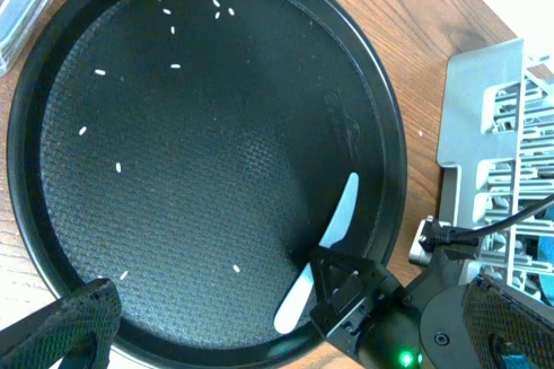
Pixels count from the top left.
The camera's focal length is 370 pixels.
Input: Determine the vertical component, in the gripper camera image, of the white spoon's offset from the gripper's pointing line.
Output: 8 inches down
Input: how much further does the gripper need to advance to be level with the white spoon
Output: roughly 7 inches
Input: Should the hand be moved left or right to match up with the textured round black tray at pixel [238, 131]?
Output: left
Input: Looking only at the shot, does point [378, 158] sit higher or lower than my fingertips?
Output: higher
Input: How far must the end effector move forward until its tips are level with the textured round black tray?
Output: roughly 9 inches
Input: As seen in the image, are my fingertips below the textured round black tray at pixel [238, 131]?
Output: yes
